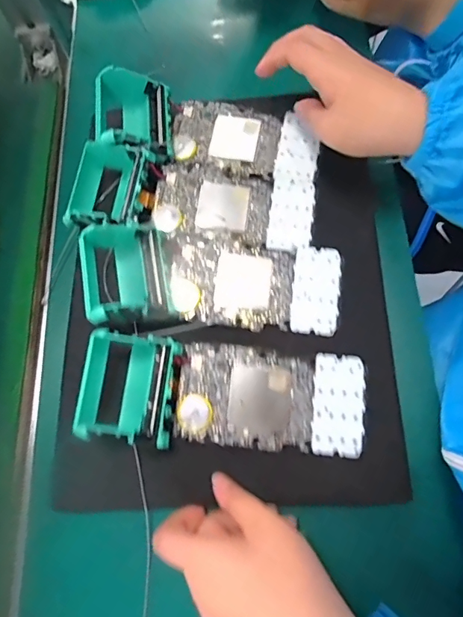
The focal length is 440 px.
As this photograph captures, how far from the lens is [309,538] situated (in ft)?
0.959

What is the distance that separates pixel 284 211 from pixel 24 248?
0.221 m

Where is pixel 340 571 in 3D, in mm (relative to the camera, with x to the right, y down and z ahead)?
(71, 170, 286)

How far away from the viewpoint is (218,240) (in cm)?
35.1

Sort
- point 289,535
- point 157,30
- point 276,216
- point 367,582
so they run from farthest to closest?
point 157,30 → point 276,216 → point 367,582 → point 289,535

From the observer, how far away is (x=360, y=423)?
0.997ft

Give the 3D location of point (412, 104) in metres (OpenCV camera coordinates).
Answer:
(0.122, -0.137, 0.298)

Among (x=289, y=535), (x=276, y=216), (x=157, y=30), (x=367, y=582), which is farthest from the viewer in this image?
(x=157, y=30)

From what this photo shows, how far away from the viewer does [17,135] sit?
1.388 ft

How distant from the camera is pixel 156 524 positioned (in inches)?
12.01

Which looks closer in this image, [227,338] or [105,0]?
[227,338]

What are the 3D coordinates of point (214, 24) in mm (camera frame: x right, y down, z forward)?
(-18, -311, 483)

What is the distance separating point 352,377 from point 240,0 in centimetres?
42.1

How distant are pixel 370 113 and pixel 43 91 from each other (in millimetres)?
320

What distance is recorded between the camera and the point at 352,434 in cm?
30.2

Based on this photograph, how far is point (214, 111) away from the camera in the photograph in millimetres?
390

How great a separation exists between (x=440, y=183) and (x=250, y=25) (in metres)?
0.307

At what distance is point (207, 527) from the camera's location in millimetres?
283

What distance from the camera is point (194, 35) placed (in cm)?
48.1

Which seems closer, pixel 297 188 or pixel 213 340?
pixel 213 340

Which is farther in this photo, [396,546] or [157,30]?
[157,30]

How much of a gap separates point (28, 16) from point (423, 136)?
38.0 cm

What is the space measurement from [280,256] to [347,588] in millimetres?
231
